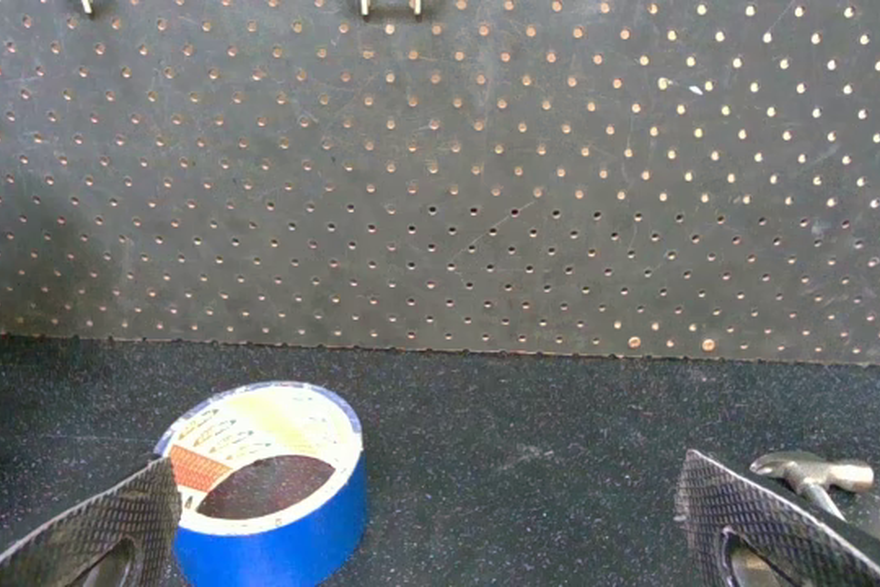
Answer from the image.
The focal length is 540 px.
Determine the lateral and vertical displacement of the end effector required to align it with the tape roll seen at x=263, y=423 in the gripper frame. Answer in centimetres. Shift 9.0 cm left and 11.7 cm down.
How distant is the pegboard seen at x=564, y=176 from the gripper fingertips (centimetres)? roughly 26.1 cm
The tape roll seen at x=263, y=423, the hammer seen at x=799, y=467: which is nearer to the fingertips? The tape roll is the closer one.
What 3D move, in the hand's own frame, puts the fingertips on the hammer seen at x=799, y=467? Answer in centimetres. Go 19.5 cm right, 13.9 cm down and 13.7 cm forward.
